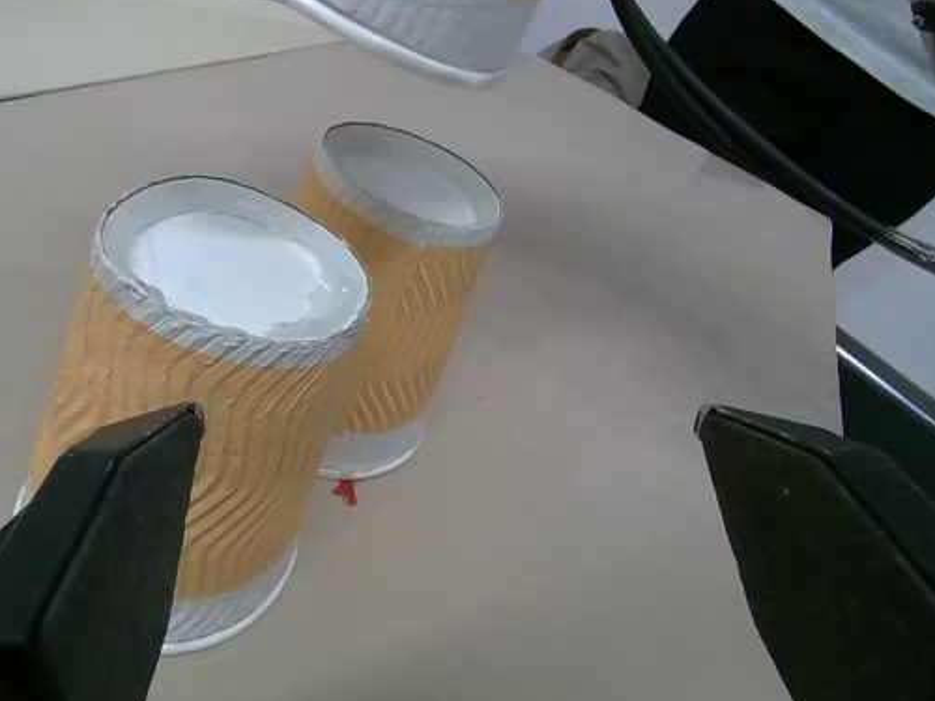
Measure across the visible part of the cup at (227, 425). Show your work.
Real size ≈ 5.6 cm
Opposite edges: (57, 377), (323, 452)
Apparent size = √((323 − 57)² + (452 − 377)²) = 276 px
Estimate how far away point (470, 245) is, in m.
0.205
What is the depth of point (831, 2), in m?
0.753
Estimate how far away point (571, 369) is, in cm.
32.8
